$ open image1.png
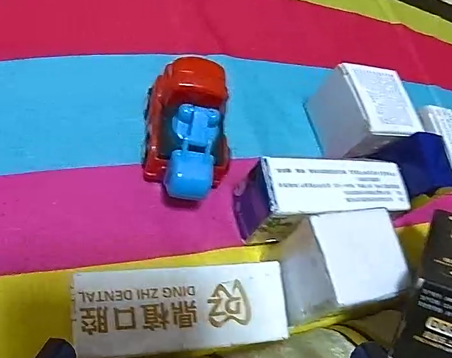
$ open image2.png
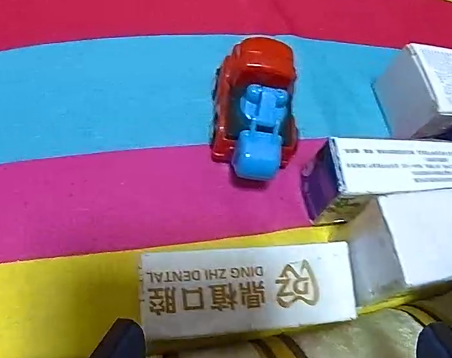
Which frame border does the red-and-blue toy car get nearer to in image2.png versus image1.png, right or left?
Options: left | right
right
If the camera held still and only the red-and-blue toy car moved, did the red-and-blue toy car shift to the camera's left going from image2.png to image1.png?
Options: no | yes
yes
